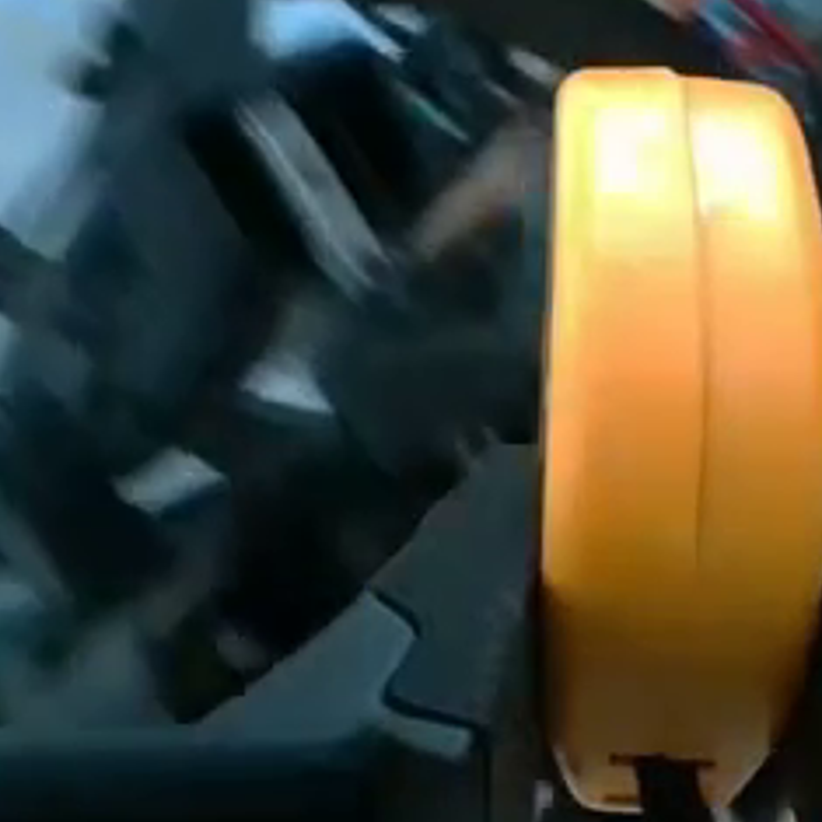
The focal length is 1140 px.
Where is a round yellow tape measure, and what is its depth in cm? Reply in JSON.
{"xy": [694, 313], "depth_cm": 8.0}
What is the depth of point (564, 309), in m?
0.081
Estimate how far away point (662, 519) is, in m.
0.078
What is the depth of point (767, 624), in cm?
8.0
